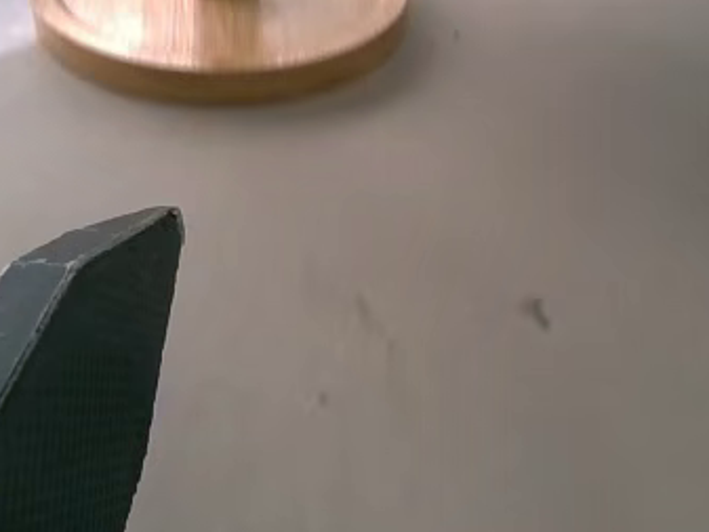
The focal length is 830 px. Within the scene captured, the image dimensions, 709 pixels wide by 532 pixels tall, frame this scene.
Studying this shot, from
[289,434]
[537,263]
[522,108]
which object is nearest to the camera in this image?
[289,434]

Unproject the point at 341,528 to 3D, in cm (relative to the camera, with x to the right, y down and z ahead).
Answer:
(-0.2, 4.4, 14.5)

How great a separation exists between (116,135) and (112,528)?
15.6cm

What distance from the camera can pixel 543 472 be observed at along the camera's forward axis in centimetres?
15.3

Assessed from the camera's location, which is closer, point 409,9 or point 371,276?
point 371,276

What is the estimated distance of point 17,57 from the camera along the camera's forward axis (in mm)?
243

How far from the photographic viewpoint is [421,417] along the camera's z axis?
0.528 ft

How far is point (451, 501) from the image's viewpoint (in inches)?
5.85

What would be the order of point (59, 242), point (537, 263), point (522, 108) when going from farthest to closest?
point (522, 108) → point (537, 263) → point (59, 242)

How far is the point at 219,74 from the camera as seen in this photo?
0.229m

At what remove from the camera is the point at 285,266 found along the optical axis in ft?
0.617

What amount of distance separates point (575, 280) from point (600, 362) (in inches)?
0.95

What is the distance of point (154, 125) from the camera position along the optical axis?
8.82 inches

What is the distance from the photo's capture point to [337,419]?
0.524ft

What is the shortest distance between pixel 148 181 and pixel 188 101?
3.8cm

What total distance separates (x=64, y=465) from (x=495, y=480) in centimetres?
9.6

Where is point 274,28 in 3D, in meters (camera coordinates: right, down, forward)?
(-0.024, -0.072, 0.247)

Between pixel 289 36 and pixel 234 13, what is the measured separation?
2.2cm

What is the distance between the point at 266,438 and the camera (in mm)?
156

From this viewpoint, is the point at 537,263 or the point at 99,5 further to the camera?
the point at 99,5

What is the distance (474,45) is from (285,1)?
2.49 inches

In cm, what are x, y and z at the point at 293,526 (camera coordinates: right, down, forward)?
(-1.0, 4.3, 14.4)

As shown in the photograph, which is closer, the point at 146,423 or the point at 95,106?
the point at 146,423
